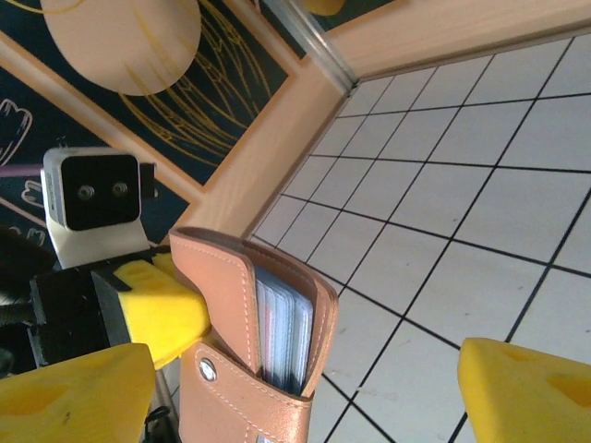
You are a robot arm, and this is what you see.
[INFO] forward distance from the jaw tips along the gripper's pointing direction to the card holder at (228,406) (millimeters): 27
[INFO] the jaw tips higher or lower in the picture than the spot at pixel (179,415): higher
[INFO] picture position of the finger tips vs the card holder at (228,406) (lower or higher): higher
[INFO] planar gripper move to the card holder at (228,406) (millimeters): left: 28, down: 54
